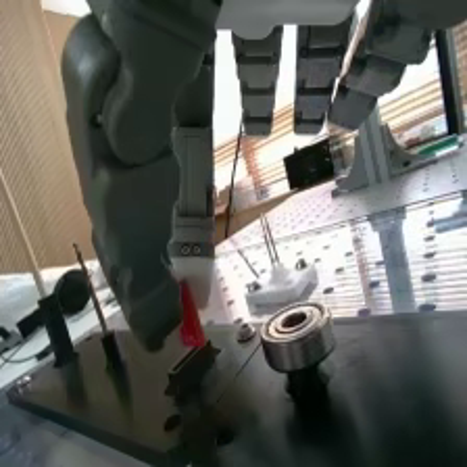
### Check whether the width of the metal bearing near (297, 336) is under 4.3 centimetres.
Yes

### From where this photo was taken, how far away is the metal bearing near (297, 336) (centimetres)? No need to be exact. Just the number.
9

